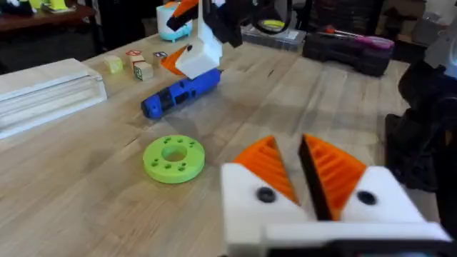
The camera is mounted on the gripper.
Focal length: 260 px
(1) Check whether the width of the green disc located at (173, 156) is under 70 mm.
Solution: nope
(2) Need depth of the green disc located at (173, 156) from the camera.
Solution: 40 cm
